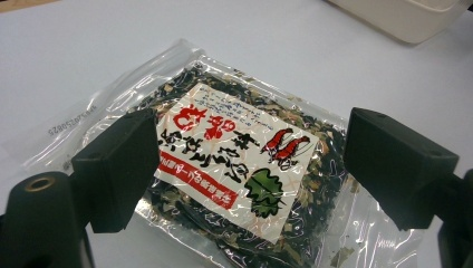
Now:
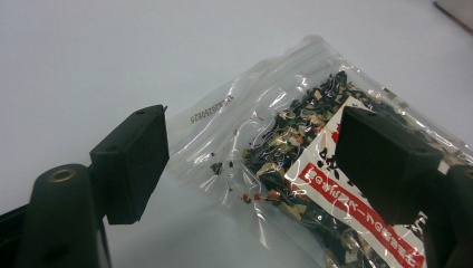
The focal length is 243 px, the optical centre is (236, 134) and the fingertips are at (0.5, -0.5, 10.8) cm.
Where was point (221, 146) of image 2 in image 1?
[74, 147]
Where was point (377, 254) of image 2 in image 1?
[195, 200]
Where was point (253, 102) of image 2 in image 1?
[108, 106]
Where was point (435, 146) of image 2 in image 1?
[272, 107]
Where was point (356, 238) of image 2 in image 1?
[177, 192]
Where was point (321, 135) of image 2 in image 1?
[163, 119]
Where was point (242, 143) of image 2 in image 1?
[92, 141]
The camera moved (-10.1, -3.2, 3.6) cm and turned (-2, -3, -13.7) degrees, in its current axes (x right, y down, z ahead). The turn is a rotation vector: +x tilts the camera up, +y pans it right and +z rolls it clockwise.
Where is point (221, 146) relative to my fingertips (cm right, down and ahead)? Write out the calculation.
Match in image 1: (74, 147)
Lens distortion: small
Corrected for the turn = (74, 147) rotated by (2, 3, 13.7) degrees = (94, 102)
Disparity in x = 94 − 221 = -127 px
Pixels from centre = 94 − 236 = -142 px
Depth = (focal length × move right − pixels from centre × move ahead) ÷ disparity = (243 × (-10.1) − (-142) × 3.6) ÷ (-127) = (-2454.3 − (-511.2)) ÷ (-127) = -1943.1 ÷ (-127) = 15.3 cm
Right of the camera = (x − centre x) × depth ÷ focal length = (221 − 236) × 15.3 ÷ 243 = -0.9 cm
Down from the camera = (y − centre y) × depth ÷ focal length = (146 − 134) × 15.3 ÷ 243 = 0.8 cm
Offset = (right, down, depth) − fingertips = (-0.9, 0.8, 15.3) − (0.5, -0.5, 10.8) = (-1.4, 1.3, 4.5) cm
If I closed now, would that point be between the fingertips? no
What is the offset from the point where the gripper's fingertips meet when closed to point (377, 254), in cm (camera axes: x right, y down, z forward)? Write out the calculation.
Match in image 1: (195, 200)
Lens distortion: small
Corrected for the turn = (195, 200) rotated by (2, 3, 13.7) degrees = (195, 181)
Disparity in x = 195 − 377 = -182 px
Pixels from centre = 195 − 236 = -41 px
Depth = (focal length × move right − pixels from centre × move ahead) ÷ disparity = (243 × (-10.1) − (-41) × 3.6) ÷ (-182) = (-2454.3 − (-147.6)) ÷ (-182) = -2306.7 ÷ (-182) = 12.7 cm
Right of the camera = (x − centre x) × depth ÷ focal length = (377 − 236) × 12.7 ÷ 243 = 7.4 cm
Down from the camera = (y − centre y) × depth ÷ focal length = (254 − 134) × 12.7 ÷ 243 = 6.3 cm
Offset = (right, down, depth) − fingertips = (7.4, 6.3, 12.7) − (0.5, -0.5, 10.8) = (6.9, 6.8, 1.9) cm
If I closed now, would that point be between the fingertips? no
